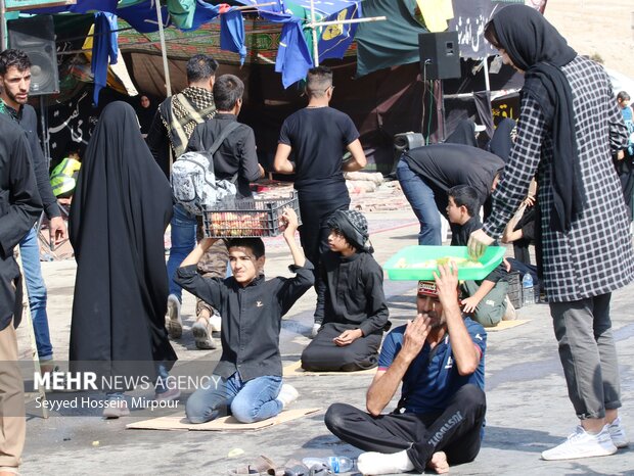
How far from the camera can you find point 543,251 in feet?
31.4

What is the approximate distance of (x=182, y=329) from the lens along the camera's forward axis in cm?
1630

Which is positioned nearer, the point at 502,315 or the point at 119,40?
the point at 502,315

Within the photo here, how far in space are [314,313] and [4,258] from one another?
788cm

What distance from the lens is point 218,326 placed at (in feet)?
52.6

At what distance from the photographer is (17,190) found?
9.82 metres

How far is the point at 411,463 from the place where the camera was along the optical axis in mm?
9265

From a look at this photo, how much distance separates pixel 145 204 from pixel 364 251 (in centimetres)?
248

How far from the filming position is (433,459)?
30.3 ft

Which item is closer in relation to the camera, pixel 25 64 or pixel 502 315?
pixel 25 64

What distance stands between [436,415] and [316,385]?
12.7 ft

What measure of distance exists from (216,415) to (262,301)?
693 mm

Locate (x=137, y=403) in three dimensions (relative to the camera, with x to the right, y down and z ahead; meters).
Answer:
(-1.04, 0.96, 12.74)

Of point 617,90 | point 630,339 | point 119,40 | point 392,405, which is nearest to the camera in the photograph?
point 392,405

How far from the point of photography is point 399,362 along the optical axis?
360 inches

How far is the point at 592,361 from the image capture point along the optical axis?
936 cm

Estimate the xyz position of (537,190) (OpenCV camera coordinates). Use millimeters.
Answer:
(961, -207, 9584)

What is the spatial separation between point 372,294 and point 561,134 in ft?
17.3

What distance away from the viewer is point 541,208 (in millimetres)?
9488

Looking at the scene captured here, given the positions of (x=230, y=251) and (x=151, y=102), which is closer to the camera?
(x=230, y=251)

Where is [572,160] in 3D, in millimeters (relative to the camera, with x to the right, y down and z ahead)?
(1063, -322, 9153)

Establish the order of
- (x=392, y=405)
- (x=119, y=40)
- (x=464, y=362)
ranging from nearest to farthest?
1. (x=464, y=362)
2. (x=392, y=405)
3. (x=119, y=40)

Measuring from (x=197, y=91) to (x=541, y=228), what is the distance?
6.30 m
